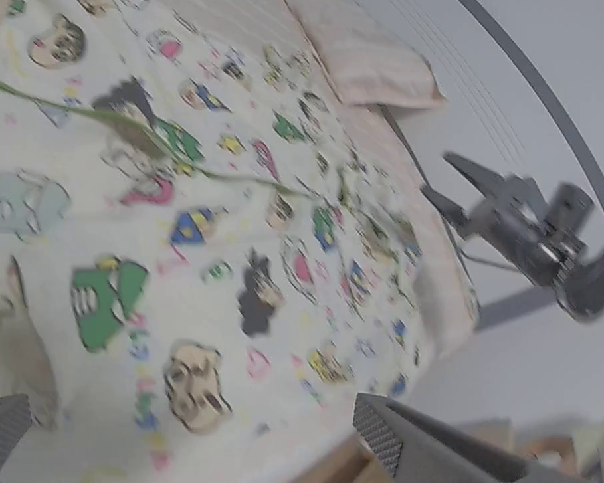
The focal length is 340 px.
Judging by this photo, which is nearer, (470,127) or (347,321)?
(347,321)

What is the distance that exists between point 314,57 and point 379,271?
54.8 cm

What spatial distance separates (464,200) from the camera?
942mm

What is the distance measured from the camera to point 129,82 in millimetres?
196

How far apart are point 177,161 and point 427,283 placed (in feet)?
1.870

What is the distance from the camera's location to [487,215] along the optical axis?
16.57 inches

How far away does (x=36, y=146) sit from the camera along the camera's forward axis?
0.145 m

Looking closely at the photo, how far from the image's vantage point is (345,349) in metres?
0.316

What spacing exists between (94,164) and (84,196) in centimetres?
2.6

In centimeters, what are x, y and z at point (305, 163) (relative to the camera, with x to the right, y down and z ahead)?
(0.5, -8.6, 38.7)

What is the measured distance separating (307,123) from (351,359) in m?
0.299

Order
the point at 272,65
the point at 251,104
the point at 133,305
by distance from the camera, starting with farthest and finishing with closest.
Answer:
the point at 272,65, the point at 251,104, the point at 133,305

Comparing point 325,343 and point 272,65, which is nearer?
point 325,343

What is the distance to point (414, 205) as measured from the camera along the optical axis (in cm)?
86.4

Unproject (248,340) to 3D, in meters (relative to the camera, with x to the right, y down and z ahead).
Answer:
(-0.033, 0.065, 0.219)

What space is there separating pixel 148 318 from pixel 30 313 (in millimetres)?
61

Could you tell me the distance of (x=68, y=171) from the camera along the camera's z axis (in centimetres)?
15.9

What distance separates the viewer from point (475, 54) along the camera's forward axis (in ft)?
3.042

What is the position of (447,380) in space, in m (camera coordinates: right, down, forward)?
(0.417, 0.373, 0.929)

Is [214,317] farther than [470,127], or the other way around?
[470,127]

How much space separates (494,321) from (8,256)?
101.5 centimetres

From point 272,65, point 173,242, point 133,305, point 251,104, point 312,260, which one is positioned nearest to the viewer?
point 133,305

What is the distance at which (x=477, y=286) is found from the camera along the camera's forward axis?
2.994 feet
